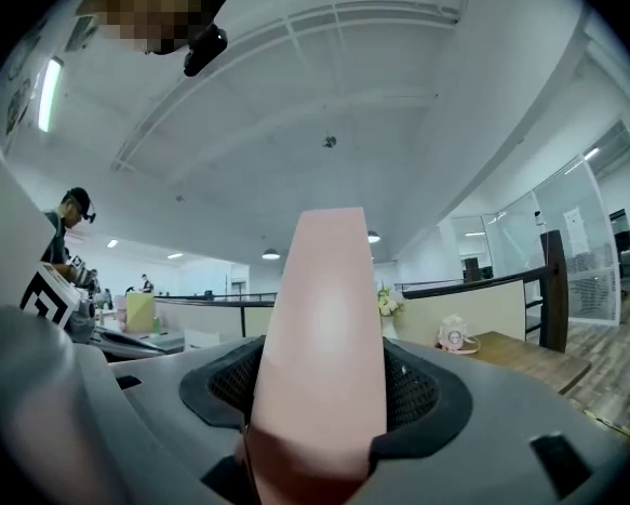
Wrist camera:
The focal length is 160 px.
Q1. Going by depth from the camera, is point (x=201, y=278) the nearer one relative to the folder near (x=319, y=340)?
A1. No.

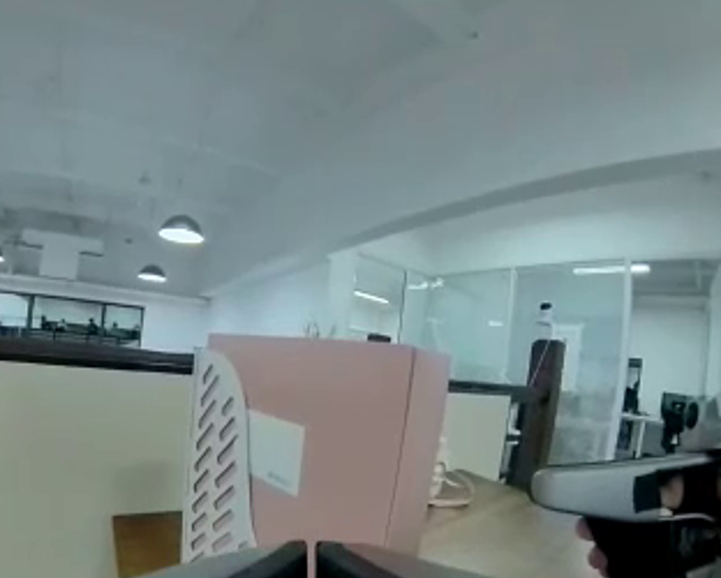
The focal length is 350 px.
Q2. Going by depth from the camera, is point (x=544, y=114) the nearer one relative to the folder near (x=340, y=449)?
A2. No.

